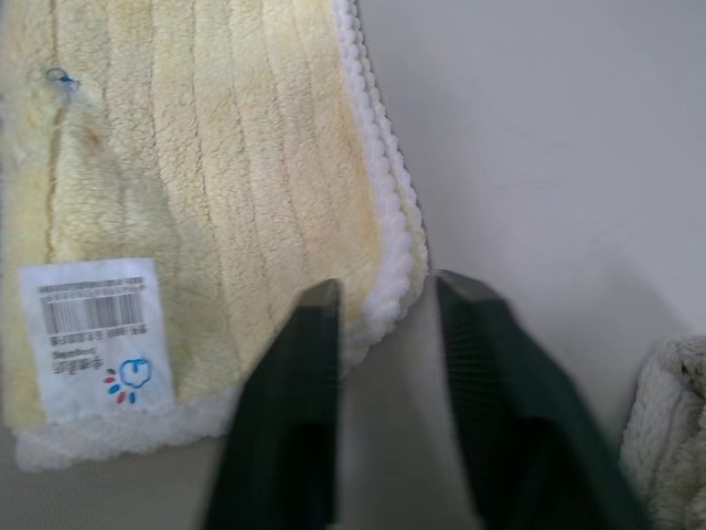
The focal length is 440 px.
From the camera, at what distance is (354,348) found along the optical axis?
9.9 cm

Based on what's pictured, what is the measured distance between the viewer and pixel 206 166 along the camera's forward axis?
0.386 ft

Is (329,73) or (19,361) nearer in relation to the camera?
(19,361)

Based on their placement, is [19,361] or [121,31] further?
[121,31]

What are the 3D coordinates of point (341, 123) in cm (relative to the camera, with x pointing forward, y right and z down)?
(13.3, -0.2, -4.3)

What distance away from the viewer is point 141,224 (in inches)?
4.31

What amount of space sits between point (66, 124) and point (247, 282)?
6.7 cm

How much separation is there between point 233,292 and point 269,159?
4.1cm

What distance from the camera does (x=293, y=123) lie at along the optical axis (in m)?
0.13

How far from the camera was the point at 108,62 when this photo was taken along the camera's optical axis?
0.410 ft

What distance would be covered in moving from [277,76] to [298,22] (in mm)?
32

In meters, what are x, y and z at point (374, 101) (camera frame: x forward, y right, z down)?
(0.138, 0.009, -0.052)

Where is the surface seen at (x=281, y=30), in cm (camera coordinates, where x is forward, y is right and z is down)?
(15.7, -2.4, -8.5)

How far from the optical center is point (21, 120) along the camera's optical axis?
0.11 m

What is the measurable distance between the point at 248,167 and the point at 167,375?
59 mm

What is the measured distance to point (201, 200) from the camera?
0.11 meters

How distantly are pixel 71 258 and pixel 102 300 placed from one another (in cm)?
1.7

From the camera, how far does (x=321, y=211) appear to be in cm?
11.9

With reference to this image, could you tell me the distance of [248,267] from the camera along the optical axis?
10.9 cm

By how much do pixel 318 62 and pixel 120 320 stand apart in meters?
0.11

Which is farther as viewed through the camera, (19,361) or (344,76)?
(344,76)
